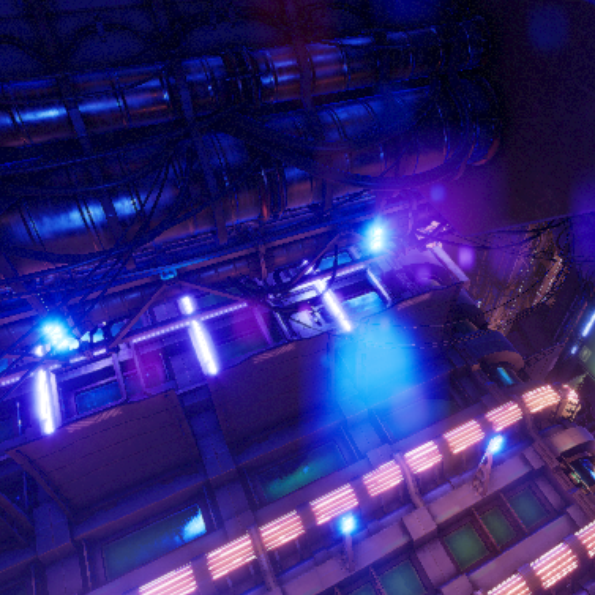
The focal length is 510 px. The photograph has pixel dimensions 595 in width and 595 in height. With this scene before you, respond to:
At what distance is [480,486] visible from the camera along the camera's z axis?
53.7 feet

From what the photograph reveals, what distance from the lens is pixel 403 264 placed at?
2367cm

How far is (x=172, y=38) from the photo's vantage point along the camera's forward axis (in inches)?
302

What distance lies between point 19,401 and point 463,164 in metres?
18.0

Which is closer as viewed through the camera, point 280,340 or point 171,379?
point 171,379

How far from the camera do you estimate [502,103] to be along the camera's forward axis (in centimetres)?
953

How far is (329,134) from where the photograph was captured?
28.9 ft

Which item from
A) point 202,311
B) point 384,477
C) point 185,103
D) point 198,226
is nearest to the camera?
point 185,103

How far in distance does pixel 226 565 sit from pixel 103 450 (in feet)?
15.9

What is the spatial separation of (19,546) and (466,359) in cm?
1590

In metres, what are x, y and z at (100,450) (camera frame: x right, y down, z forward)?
(-5.45, 4.35, 15.54)

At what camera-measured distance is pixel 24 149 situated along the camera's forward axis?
8.75 metres

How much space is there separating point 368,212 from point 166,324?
6.67 m

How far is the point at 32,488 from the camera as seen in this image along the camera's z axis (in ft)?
59.9

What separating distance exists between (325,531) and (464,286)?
16.6 metres

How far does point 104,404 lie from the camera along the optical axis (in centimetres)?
2043

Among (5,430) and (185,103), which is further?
(5,430)

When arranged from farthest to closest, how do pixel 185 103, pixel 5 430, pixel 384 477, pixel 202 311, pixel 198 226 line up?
pixel 5 430 > pixel 384 477 > pixel 202 311 > pixel 198 226 > pixel 185 103

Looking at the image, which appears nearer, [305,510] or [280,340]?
[305,510]

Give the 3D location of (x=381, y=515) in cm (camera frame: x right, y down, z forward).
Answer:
(287, 720, 1659)

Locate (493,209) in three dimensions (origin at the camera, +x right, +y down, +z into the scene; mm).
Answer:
(4451, -1998, 10816)

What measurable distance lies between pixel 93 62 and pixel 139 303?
7.22 meters

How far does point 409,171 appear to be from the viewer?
9670 millimetres
